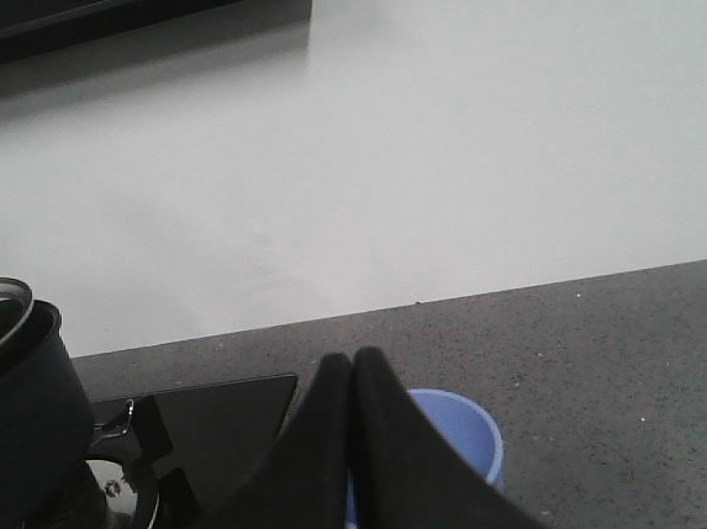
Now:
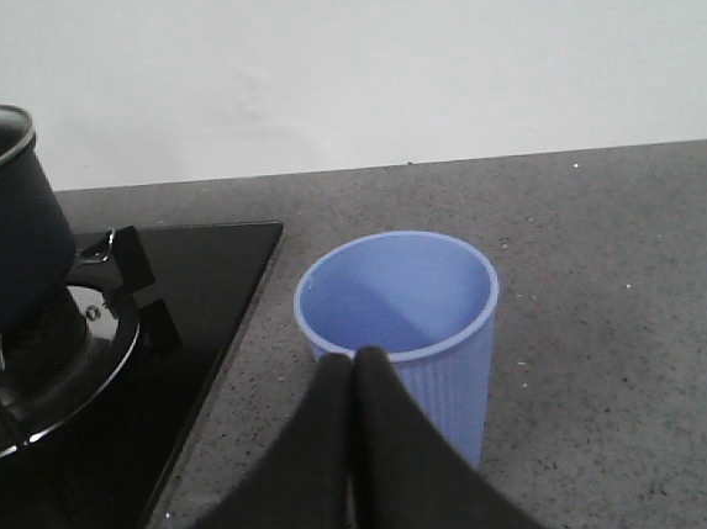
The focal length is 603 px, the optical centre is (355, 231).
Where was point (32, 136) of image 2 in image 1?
[56, 318]
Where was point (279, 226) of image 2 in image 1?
[294, 378]
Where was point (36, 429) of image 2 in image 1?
out of view
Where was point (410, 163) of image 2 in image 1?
[418, 302]
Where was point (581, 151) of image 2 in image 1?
[582, 280]
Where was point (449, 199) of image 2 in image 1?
[458, 337]
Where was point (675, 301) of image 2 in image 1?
[692, 433]
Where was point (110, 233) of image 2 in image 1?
[129, 405]
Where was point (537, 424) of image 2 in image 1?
out of view
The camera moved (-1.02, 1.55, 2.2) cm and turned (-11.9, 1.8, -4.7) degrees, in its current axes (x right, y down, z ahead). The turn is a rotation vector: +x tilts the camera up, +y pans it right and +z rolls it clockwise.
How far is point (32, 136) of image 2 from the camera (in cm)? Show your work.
Same point in image 1: (56, 318)
Lens distortion: small
Corrected for the turn = (56, 318) rotated by (11.9, -1.8, 4.7) degrees = (32, 167)
Shift in y = 167 - 136 = 31 px
Pixels from centre = 167 - 231 = -64 px
Depth = (focal length * move down - pixels from centre * move ahead) / shift = (603 * 1.55 - (-64) * 2.2) / 31 = (934.65 - (-140.8)) / 31 = 1075.45 / 31 = 34.7 cm
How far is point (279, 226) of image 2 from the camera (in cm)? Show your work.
Same point in image 1: (294, 378)
Lens distortion: small
Corrected for the turn = (294, 378) rotated by (11.9, -1.8, 4.7) degrees = (270, 244)
Shift in y = 244 - 226 = 18 px
Pixels from centre = 244 - 231 = 13 px
Depth = (focal length * move down - pixels from centre * move ahead) / shift = (603 * 1.55 - 13 * 2.2) / 18 = (934.65 - 28.6) / 18 = 906.05 / 18 = 50.3 cm
